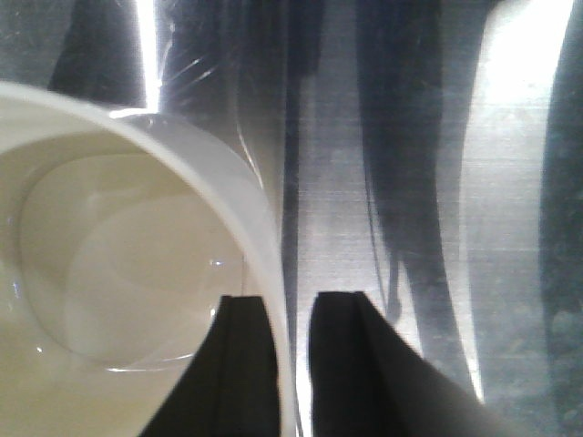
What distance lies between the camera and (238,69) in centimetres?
18.5

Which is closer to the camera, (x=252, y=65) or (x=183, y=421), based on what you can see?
(x=183, y=421)

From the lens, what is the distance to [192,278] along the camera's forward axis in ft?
0.661

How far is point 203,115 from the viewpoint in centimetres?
18.8

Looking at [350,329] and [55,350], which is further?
[55,350]

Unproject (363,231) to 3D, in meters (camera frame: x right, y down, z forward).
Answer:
(0.032, 0.012, 0.197)

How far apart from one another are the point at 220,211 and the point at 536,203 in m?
0.136

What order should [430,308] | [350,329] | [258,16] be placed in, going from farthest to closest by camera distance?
[430,308], [258,16], [350,329]

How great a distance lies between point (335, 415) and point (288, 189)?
12.6cm

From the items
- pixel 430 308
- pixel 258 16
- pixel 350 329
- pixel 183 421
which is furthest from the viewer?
pixel 430 308

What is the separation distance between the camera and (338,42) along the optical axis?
183mm

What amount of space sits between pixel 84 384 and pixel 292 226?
0.104 metres

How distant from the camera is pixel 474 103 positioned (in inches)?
7.42

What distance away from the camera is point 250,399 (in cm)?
7.4

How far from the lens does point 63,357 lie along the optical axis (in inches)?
7.62

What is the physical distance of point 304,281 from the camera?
0.201 metres

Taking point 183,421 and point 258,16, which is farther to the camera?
point 258,16

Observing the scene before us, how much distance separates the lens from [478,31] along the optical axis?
18.4cm

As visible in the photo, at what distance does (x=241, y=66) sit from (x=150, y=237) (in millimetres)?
83

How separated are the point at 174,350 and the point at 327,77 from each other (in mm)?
136

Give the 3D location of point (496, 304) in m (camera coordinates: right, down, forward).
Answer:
(0.093, 0.045, 0.205)

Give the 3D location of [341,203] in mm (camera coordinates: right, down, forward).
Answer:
(22, 0, 195)

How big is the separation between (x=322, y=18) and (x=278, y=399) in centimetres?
14.8
